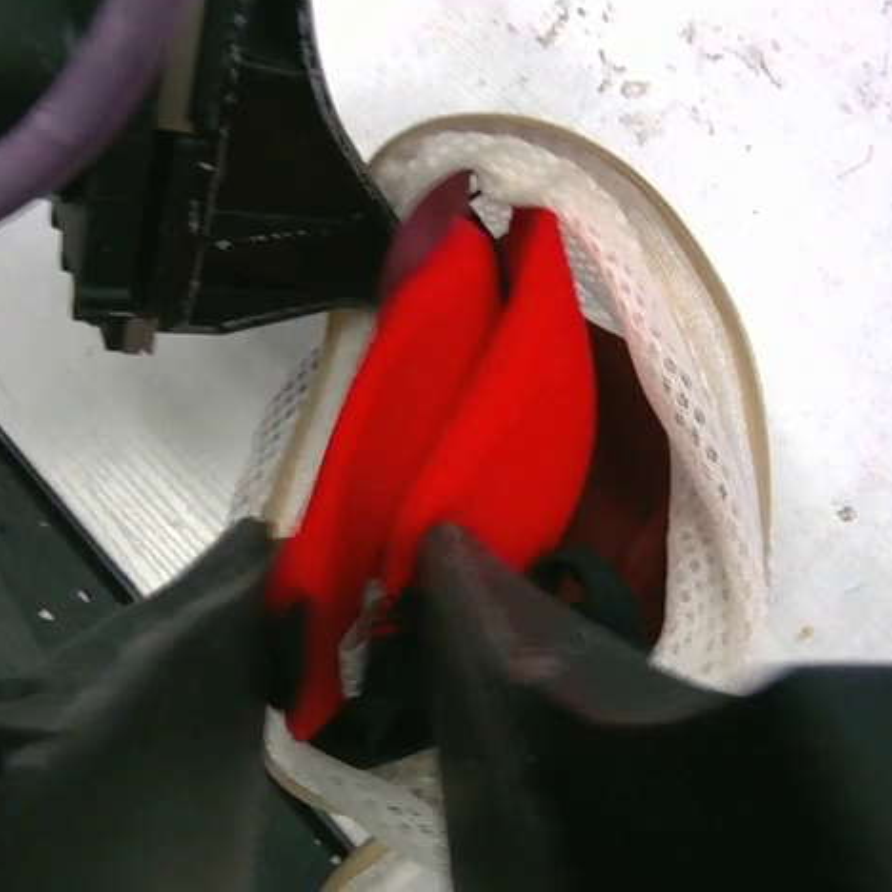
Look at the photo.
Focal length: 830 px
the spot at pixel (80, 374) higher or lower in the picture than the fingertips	higher
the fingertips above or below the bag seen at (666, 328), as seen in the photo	below
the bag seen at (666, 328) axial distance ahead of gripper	0.068 m
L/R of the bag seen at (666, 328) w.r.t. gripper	right
